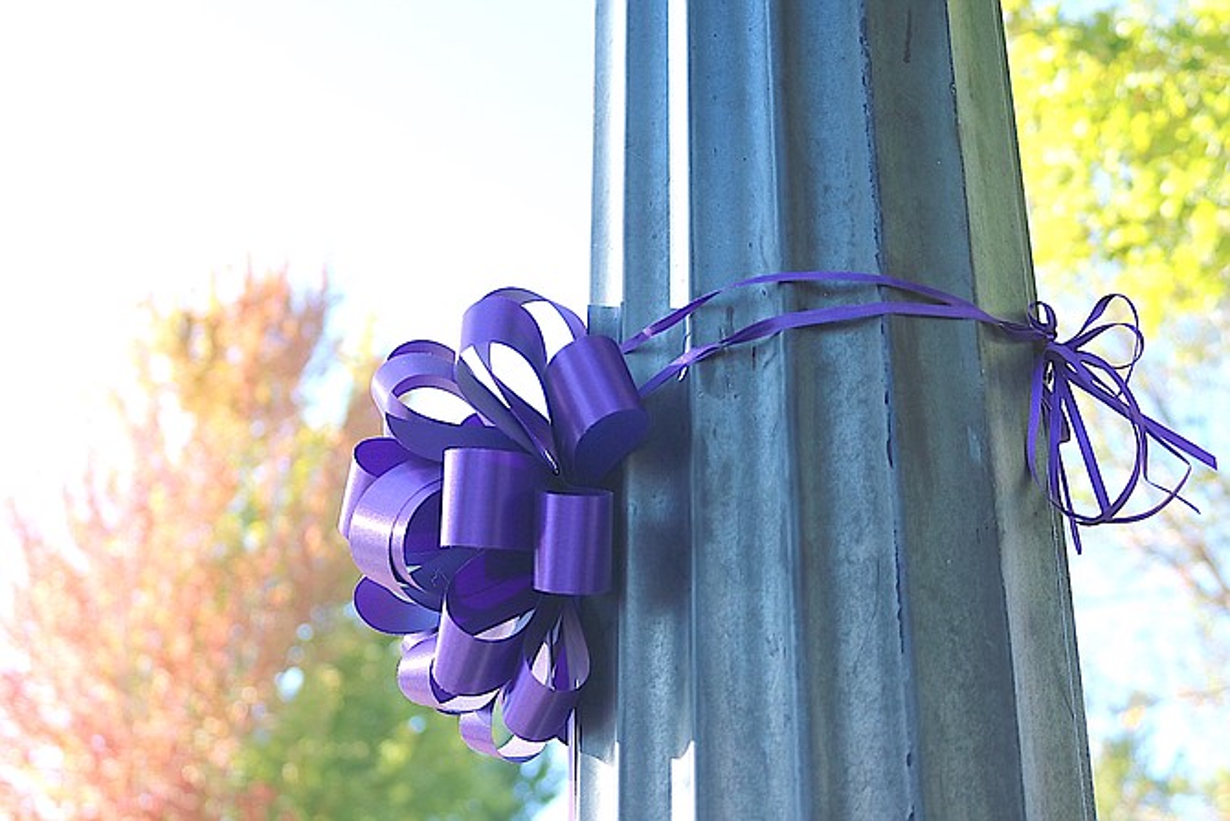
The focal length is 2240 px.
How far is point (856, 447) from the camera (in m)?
0.843
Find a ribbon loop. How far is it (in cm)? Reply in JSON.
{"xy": [593, 408], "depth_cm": 85.6}
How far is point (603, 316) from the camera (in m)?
0.948
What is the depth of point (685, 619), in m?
0.844
